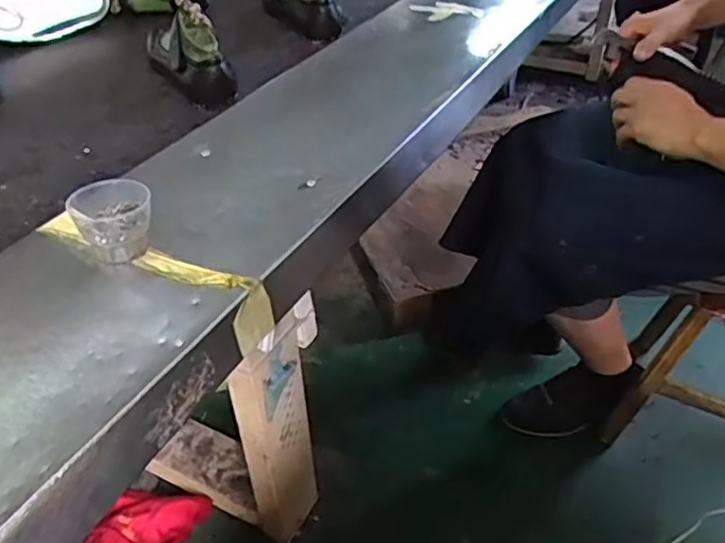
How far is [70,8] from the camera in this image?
3.550ft

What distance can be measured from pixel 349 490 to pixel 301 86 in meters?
0.684

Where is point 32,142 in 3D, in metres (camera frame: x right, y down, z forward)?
(-0.403, -0.157, 0.801)

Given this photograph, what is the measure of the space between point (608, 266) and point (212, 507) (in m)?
0.729

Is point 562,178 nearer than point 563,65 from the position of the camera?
Yes

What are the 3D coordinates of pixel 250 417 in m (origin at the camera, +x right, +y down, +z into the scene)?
(-0.143, 0.187, 0.840)

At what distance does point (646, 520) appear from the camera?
3.750 feet

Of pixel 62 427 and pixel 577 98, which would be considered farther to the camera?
pixel 577 98

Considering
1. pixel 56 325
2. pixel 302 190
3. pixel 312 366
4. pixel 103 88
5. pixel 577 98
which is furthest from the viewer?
pixel 577 98

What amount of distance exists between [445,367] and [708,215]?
707 mm

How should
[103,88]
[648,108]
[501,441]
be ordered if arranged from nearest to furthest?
[648,108]
[103,88]
[501,441]

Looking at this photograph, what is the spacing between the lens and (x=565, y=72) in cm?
239.8

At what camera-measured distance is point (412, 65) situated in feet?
2.893

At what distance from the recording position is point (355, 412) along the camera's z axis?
1.292 m

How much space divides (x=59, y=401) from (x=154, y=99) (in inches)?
22.57

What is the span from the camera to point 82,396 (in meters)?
0.436

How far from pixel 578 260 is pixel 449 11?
430 millimetres

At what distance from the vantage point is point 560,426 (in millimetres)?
1223

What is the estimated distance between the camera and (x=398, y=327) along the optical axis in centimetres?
142.1

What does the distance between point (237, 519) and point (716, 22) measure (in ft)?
3.735

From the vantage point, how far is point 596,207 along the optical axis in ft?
2.945

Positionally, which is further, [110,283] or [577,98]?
[577,98]

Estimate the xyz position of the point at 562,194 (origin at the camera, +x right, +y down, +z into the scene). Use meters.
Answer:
(0.281, -0.108, 0.924)
